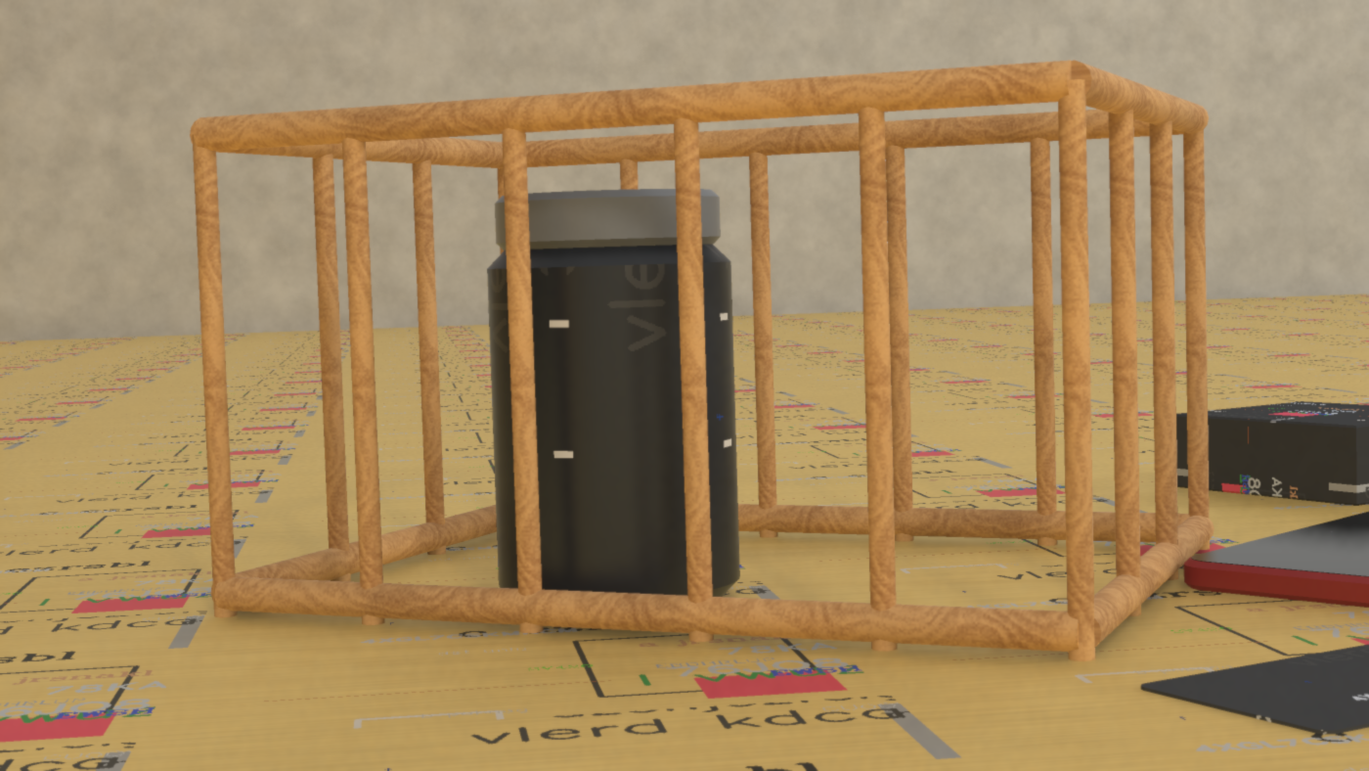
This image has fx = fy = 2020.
The range from the camera to the surface at x=1239, y=570 is 54.9 cm.
Measured from the camera, the jar seen at x=614, y=393 is 53.4 cm away.
In camera coordinates, the box seen at x=1286, y=451 has a depth of 74.7 cm.
